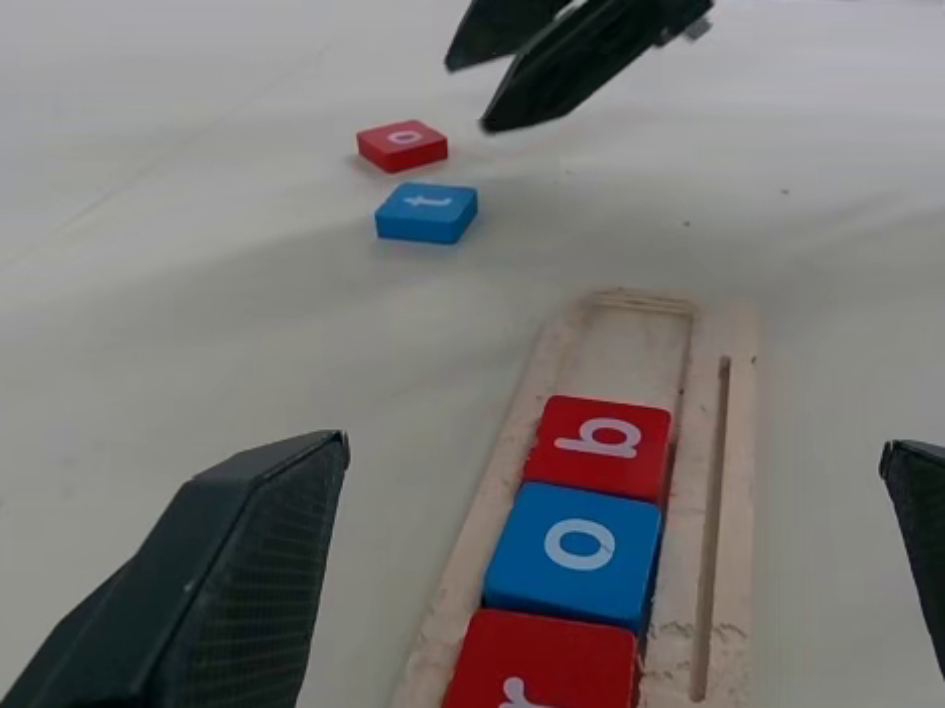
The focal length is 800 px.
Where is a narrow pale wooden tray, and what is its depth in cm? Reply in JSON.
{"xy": [629, 347], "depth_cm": 21.8}
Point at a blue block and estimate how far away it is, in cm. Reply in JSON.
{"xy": [575, 549], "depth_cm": 14.8}
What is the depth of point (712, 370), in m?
0.20
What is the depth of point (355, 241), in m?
0.28
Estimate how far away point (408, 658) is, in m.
0.14
